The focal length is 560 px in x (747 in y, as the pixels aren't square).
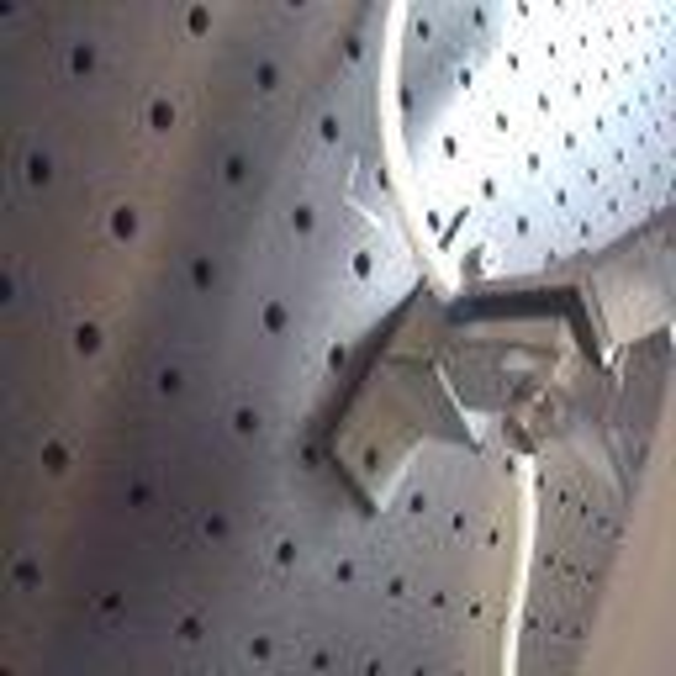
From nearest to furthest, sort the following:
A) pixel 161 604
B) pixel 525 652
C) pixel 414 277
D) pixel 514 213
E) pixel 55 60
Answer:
pixel 55 60 → pixel 161 604 → pixel 414 277 → pixel 514 213 → pixel 525 652

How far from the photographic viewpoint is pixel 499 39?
0.22 metres

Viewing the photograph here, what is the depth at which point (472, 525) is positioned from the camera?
0.22 meters

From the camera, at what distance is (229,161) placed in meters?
0.16

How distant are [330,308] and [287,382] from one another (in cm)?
2.2

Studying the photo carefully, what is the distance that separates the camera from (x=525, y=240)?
231 mm

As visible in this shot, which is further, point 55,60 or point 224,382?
point 224,382

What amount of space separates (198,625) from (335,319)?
0.08 m

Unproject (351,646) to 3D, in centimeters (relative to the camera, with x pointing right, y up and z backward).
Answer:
(0.3, -8.0, -18.3)

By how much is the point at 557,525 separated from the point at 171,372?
0.20 metres

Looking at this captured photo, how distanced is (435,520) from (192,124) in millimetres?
136

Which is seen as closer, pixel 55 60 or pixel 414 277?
pixel 55 60

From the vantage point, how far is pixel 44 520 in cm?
12.5

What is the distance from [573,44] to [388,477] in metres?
0.20

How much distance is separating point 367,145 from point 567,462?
0.526ft

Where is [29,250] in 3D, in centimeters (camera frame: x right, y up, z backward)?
(-7.7, 1.7, -12.1)

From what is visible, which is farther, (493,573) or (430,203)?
(493,573)

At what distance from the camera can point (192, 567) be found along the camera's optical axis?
149 mm

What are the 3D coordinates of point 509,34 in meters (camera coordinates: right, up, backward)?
(0.073, 0.102, -0.223)

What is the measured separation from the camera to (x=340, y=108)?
0.17m

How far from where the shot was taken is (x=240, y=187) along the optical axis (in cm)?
15.4

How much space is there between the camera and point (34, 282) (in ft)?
0.40

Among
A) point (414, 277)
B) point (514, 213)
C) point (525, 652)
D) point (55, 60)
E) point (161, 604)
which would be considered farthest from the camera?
point (525, 652)
